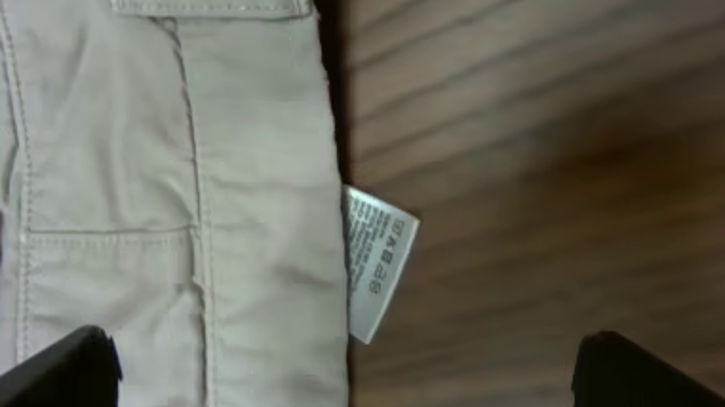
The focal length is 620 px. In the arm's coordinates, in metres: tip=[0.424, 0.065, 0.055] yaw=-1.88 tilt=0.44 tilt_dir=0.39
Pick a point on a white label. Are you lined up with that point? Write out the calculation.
White label: at (381, 227)
Spot straight below the gripper: (419, 252)
Offset right in the image ≈ -0.010 m
Offset up in the image ≈ 0.006 m
Image right, in the arm's axes = (cos(yaw), sin(yaw)) = (cos(-1.88), sin(-1.88)) = (-0.304, -0.953)
Image up, in the arm's axes = (-sin(yaw), cos(yaw)) = (0.953, -0.304)
Move = offset right × image right + offset up × image up = -0.010 × (-0.304, -0.953) + 0.006 × (0.953, -0.304) = (0.009, 0.008) m
New position = tip + move = (0.424, 0.065) + (0.009, 0.008) = (0.433, 0.073) m
Distance to move = √(0.009² + 0.008²) = 0.012 m
Lined up (within 0.02 m)? 0.012 < 0.02, so yes
